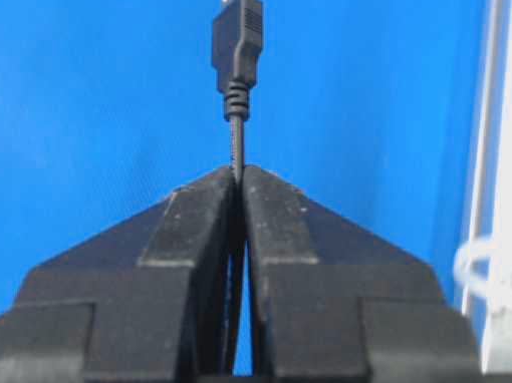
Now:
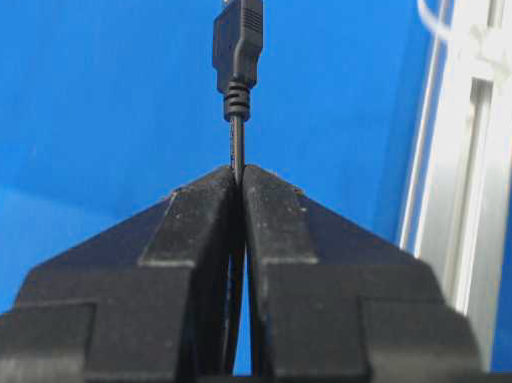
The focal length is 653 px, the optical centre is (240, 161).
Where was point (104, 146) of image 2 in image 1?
out of view
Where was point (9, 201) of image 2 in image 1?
out of view
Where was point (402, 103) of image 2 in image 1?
hidden
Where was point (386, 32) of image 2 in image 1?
[407, 246]
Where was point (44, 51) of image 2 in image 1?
out of view
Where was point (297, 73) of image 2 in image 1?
hidden
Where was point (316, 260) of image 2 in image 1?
on the gripper
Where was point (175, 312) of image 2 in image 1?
on the gripper
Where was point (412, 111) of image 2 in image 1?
hidden
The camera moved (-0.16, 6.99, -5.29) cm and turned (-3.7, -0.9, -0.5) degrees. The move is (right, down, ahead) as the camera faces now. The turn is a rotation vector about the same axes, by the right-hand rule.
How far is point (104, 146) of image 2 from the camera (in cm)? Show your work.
In image 1: out of view, so can't triangulate
Depth ≈ 24.8 cm
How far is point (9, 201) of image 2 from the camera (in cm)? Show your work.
In image 1: out of view, so can't triangulate
Depth ≈ 23.7 cm
